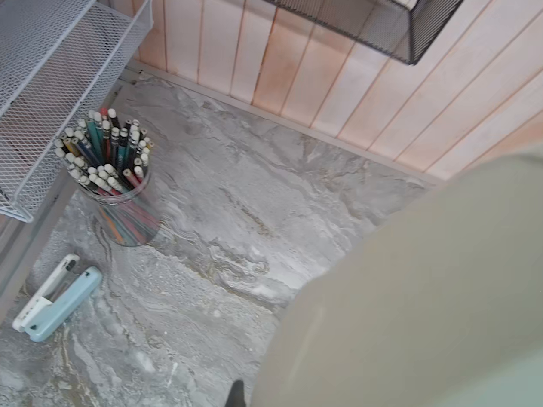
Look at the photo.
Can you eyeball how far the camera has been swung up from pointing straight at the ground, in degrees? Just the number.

32

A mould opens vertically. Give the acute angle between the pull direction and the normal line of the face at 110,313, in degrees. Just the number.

0

